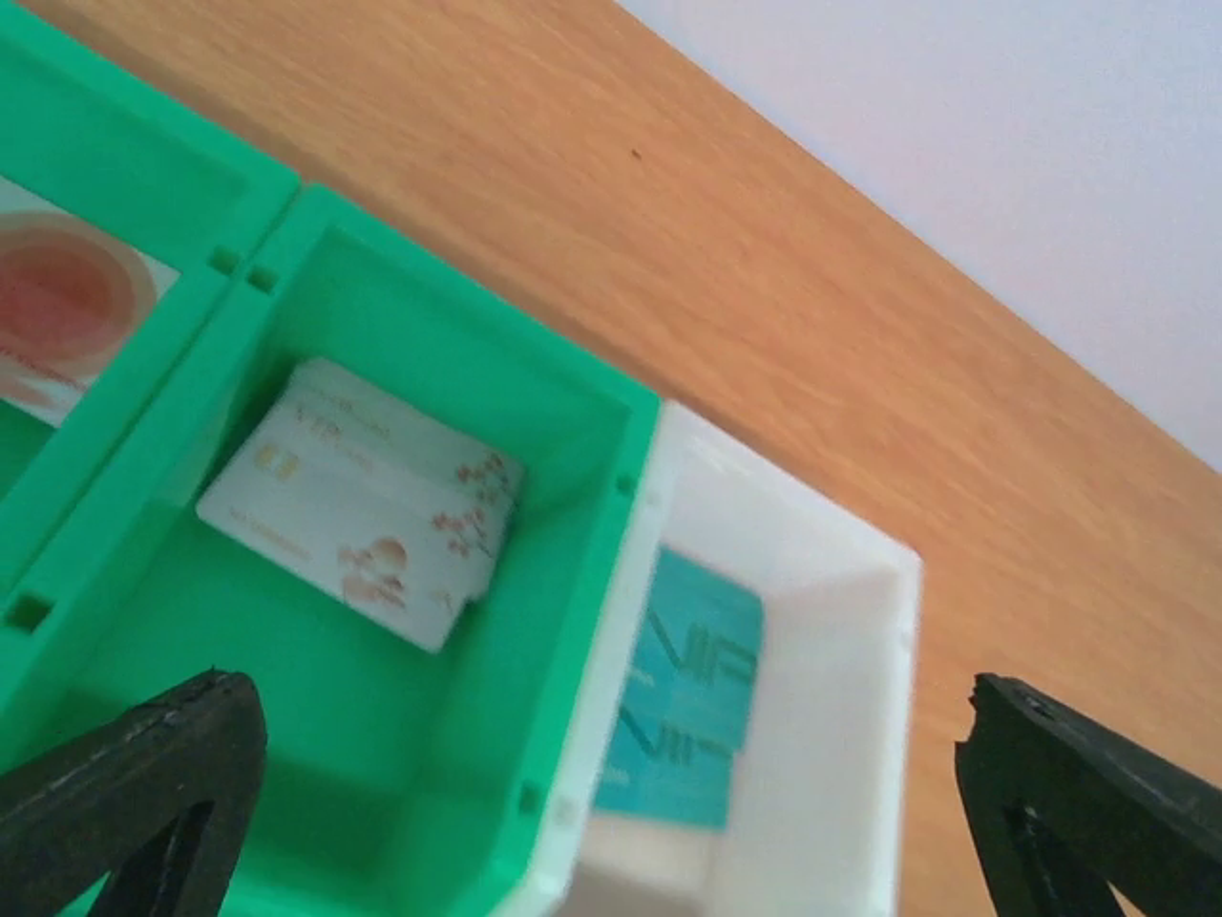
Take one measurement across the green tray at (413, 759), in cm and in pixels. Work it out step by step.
True span: about 12.0 cm
Opposite edges: (118, 451), (564, 731)
Apparent span = sqrt((564 - 118)^2 + (731 - 451)^2) = 527 px
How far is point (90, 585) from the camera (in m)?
0.15
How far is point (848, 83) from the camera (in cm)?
42.6
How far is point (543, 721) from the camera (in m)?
0.18
